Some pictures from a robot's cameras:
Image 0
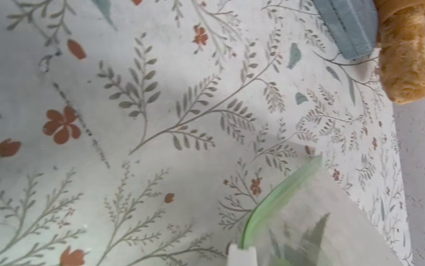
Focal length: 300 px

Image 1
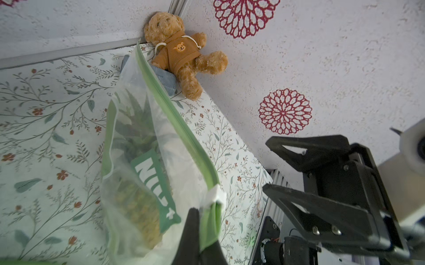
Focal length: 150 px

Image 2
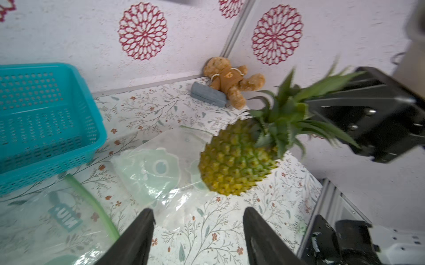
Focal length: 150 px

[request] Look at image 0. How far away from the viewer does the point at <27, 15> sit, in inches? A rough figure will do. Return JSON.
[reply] {"result_in": 6}
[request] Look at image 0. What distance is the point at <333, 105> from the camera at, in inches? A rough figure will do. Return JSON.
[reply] {"result_in": 12}
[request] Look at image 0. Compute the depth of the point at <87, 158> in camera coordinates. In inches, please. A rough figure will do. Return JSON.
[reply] {"result_in": 6}
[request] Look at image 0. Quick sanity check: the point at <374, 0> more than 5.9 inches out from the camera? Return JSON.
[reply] {"result": true}
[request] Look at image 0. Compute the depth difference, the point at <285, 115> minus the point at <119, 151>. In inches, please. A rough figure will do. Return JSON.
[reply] {"result_in": 4}
